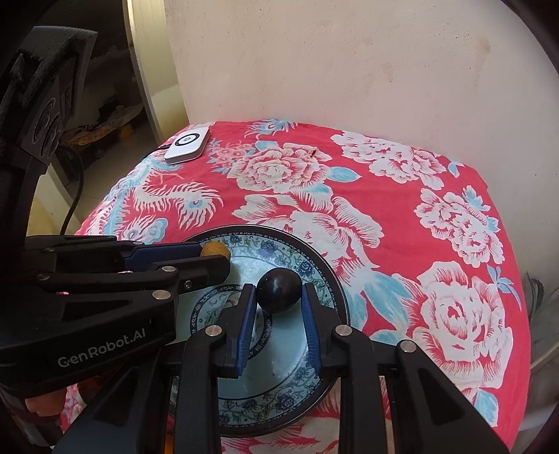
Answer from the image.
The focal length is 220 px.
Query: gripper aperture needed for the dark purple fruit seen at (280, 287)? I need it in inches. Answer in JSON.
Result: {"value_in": 1.1}
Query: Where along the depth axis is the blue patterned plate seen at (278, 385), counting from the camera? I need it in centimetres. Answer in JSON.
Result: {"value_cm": 10.2}
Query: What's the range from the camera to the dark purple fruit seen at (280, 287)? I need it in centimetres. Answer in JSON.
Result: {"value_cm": 11.3}
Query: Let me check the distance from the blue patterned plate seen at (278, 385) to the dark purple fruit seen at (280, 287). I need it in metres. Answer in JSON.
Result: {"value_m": 0.059}
